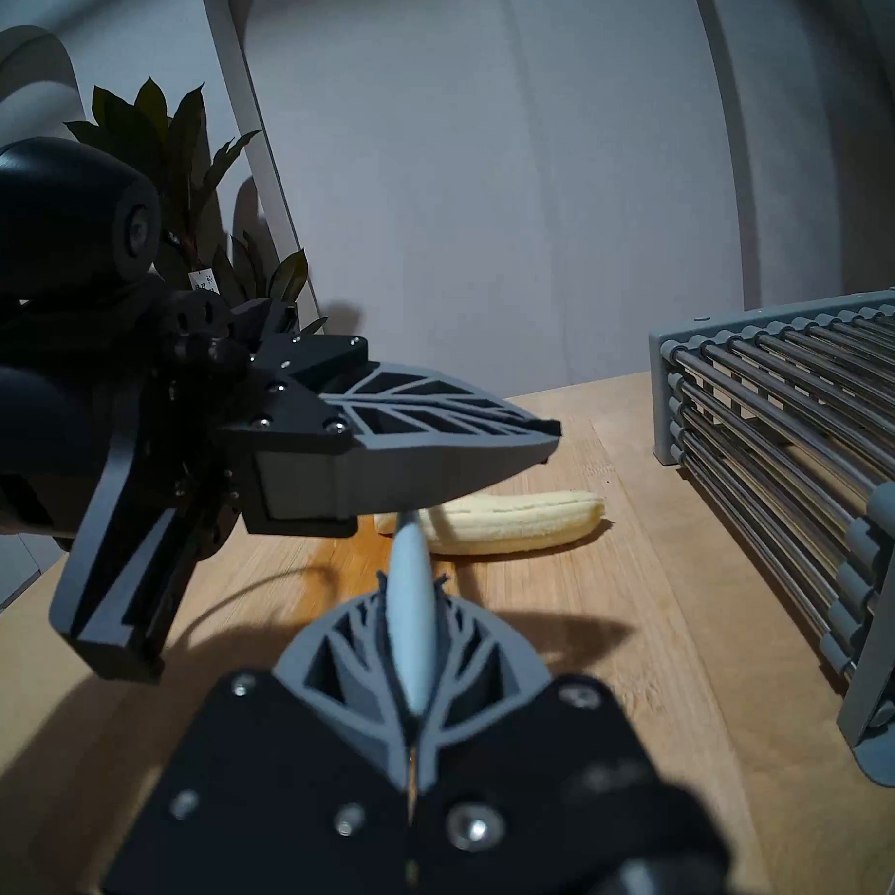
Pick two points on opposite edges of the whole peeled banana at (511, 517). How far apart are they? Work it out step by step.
Real size ≈ 2.8 cm
Edge pixels: (511, 495), (512, 552)
Size in the image = √((512 - 511)² + (552 - 495)²) = 57 px
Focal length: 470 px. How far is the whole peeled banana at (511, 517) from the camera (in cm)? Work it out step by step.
Depth = focal length · real size / size in the image = 470 · 2.8 / 57 = 23.1 cm
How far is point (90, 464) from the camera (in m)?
0.107
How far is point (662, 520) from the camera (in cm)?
26.1
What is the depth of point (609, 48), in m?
1.031
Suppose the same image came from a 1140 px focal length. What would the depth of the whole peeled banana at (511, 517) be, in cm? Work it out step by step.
Depth = focal length · real size / size in the image = 1140 · 2.8 / 57 = 56.0 cm
